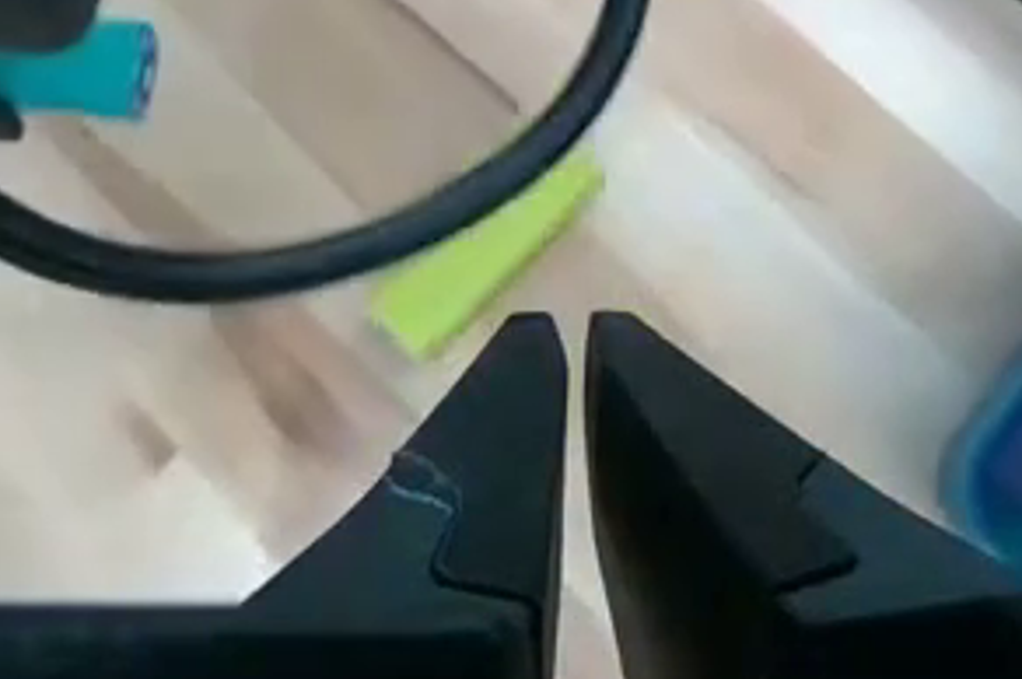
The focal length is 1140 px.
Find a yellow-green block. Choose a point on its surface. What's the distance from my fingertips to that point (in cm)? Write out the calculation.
Where the fingertips would meet: pixel (595, 370), depth ~ 10.9 cm
Yellow-green block: pixel (446, 285), depth ~ 32.5 cm
Forward = object depth - fingertip depth = 32.5 - 10.9 = 21.6 cm
Right of the fingertips ~ -2.1 cm
Down from the fingertips ~ 1.2 cm
Total distance = sqrt(forward**2 + right**2 + down**2) = sqrt(21.6**2 + (-2.1)**2 + 1.2**2) = 21.7 cm
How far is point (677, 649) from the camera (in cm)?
7.8
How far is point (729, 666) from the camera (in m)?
0.068
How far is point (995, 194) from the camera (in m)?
0.326
